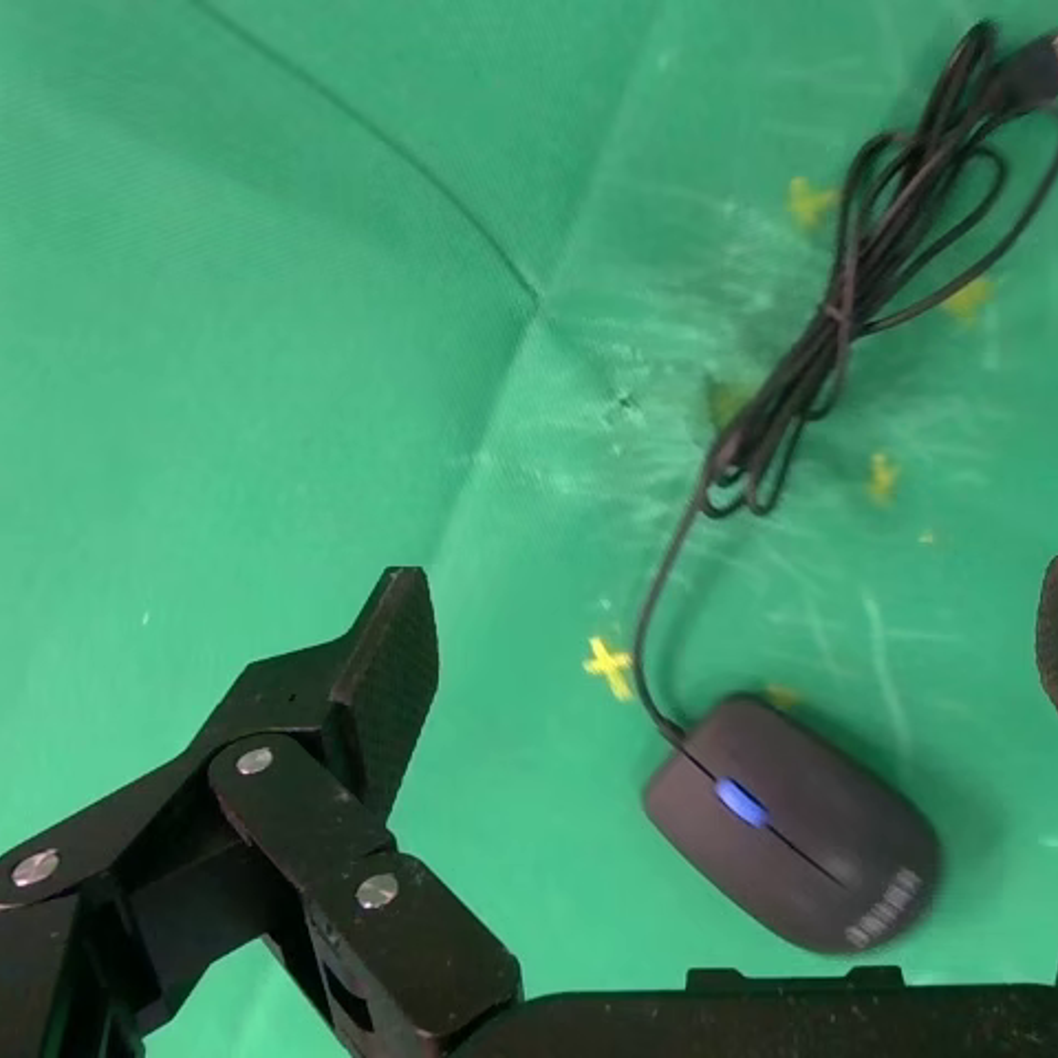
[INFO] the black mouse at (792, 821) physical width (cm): 6.1
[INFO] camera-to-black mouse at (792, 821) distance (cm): 30.7
